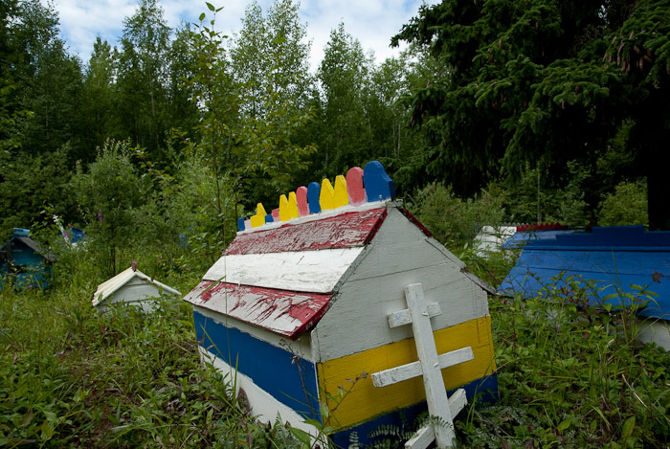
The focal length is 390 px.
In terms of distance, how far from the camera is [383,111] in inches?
845

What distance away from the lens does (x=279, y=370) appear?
159 centimetres

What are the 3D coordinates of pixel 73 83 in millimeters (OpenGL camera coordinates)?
(-15415, 8285, -22734)

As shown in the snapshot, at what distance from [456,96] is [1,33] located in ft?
45.3

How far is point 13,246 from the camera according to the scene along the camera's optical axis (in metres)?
7.38

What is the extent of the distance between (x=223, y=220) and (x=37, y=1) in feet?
86.7

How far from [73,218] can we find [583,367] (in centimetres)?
2030

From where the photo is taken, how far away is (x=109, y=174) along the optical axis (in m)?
6.43

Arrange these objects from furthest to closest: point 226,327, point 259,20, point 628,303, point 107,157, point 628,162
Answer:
point 259,20
point 107,157
point 628,162
point 628,303
point 226,327

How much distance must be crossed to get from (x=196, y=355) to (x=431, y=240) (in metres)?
2.02

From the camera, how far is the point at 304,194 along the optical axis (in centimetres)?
213

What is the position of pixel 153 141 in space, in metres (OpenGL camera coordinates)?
(-11.61, 5.33, -24.70)

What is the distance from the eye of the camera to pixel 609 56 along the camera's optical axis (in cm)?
279

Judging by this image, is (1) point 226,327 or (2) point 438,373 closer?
(2) point 438,373

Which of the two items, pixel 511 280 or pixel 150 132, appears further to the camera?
pixel 150 132

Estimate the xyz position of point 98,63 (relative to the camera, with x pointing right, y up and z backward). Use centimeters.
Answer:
(-1584, 1075, -2581)

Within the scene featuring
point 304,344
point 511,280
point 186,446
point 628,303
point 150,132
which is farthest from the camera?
point 150,132

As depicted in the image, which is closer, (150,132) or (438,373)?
(438,373)

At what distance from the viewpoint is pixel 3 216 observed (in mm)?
13719

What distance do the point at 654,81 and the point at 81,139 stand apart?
27038 millimetres

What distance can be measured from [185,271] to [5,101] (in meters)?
2.39

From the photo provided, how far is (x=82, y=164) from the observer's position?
2195 cm

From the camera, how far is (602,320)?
2.49 metres
